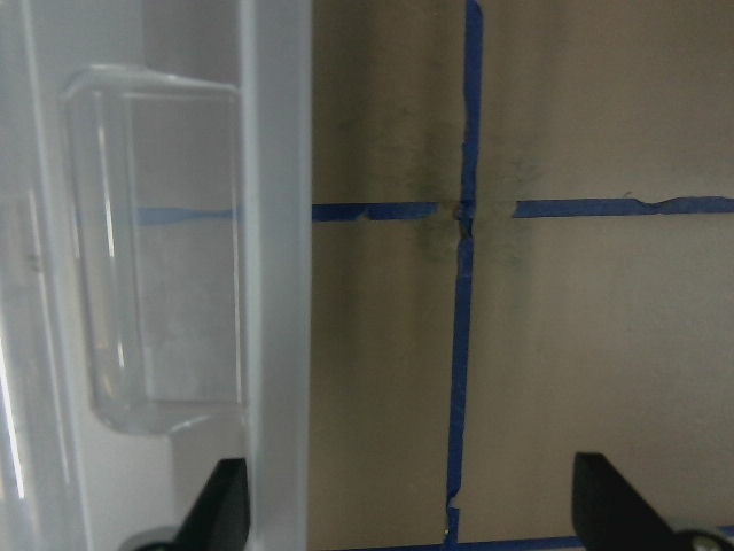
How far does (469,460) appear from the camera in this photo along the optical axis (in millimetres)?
352

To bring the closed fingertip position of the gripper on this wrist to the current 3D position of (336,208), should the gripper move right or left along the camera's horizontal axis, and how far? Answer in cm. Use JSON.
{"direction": "left", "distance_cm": 3.2}

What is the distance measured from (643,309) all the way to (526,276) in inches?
3.15

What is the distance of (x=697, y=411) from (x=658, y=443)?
3.3 centimetres

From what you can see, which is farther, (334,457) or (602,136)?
(334,457)

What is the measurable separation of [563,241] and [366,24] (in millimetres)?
166

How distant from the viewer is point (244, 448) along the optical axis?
29.2cm

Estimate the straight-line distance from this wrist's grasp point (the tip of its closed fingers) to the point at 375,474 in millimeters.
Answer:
204

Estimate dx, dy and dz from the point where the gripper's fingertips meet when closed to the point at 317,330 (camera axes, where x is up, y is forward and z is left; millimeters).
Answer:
(25, 161, 45)

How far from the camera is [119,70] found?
0.260m

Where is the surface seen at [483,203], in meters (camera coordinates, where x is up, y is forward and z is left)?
(0.039, 0.307, -0.063)

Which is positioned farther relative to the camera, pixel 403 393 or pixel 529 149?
pixel 403 393

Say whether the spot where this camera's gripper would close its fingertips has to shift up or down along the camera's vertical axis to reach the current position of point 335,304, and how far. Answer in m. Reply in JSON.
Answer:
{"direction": "up", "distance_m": 0.040}

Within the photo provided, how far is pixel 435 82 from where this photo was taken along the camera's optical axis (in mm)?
288

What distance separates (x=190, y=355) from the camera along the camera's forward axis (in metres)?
0.288

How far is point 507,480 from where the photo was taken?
0.358 meters

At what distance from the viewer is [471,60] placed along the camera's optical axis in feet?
0.939

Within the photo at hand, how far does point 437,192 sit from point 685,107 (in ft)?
0.487

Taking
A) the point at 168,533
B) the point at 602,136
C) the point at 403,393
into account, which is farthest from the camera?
the point at 403,393

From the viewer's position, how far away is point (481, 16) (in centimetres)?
28.1

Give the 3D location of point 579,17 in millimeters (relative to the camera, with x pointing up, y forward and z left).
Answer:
(137, 284, -111)

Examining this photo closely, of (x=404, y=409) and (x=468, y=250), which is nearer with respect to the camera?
(x=468, y=250)

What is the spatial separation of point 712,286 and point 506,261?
0.440 ft

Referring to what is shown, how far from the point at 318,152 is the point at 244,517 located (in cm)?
20.2

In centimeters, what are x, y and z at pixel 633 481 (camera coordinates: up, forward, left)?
(-14.5, 36.5, -17.9)

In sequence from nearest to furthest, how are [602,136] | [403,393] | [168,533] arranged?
[168,533] → [602,136] → [403,393]

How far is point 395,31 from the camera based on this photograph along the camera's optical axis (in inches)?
11.02
